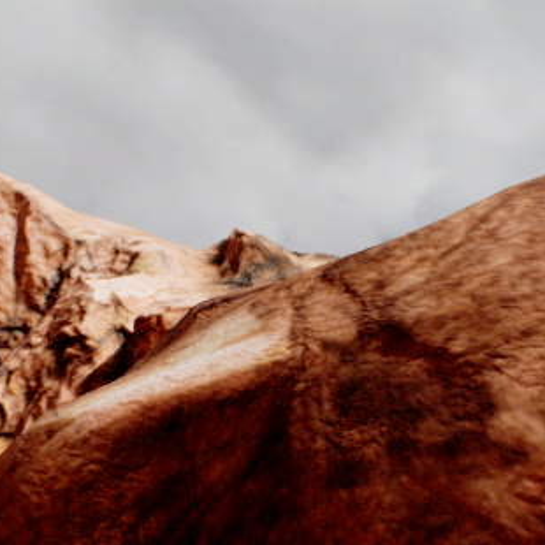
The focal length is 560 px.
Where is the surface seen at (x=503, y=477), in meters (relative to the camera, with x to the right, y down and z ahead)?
(0.89, 0.79, 2.06)

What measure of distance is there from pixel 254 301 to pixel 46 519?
6.68 feet

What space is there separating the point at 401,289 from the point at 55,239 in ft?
125

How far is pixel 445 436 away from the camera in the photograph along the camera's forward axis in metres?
2.27

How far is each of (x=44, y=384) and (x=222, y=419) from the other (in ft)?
89.0

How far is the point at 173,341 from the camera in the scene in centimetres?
474

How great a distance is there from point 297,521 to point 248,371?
0.93 metres

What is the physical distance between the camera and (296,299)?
12.3 feet

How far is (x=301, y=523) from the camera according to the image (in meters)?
2.45

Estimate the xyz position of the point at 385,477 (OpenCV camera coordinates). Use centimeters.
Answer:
(49, 90, 232)

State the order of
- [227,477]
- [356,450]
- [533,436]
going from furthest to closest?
1. [227,477]
2. [356,450]
3. [533,436]

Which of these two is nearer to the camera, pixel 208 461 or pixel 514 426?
pixel 514 426

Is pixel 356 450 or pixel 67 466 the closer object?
pixel 356 450

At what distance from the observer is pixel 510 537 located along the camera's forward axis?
1.94m

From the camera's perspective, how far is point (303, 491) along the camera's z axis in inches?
100

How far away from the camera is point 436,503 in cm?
214

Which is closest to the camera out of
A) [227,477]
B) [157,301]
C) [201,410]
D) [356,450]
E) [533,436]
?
[533,436]

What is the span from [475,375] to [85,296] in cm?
2994

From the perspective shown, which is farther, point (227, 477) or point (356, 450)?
point (227, 477)

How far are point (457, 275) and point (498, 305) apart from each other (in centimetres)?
49

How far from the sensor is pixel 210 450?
3103mm

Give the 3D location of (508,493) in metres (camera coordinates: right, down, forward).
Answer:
(0.90, 0.84, 2.03)

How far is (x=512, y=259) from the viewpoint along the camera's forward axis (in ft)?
10.3
